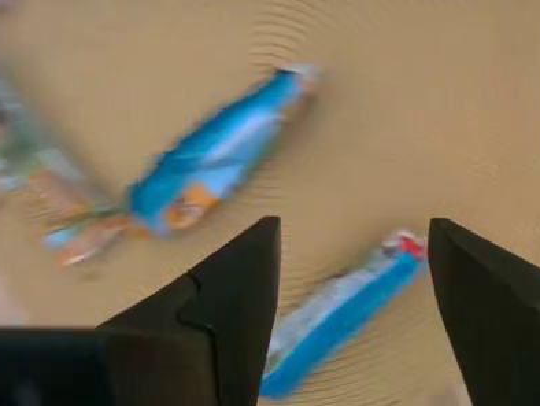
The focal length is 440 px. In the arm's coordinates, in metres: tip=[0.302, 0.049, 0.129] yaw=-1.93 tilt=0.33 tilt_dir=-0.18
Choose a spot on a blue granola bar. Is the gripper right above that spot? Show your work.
Blue granola bar: at (337, 312)
Going straight down, the gripper lands at: (346, 181)
Offset right in the image ≈ -0.004 m
Offset up in the image ≈ -0.063 m
Image right, in the arm's axes = (cos(yaw), sin(yaw)) = (cos(-1.93), sin(-1.93)) = (-0.352, -0.936)
Image up, in the arm's axes = (-sin(yaw), cos(yaw)) = (0.936, -0.352)
Move = offset right · image right + offset up · image up = -0.004 · (-0.352, -0.936) + (-0.063) · (0.936, -0.352) = (-0.058, 0.026) m
Goal = tip + move = (0.302, 0.049) + (-0.058, 0.026) = (0.244, 0.075) m
Distance to move = √((-0.058)² + 0.026²) = 0.064 m
Lined up (within 0.02 m)? 0.064 ≥ 0.02, so no
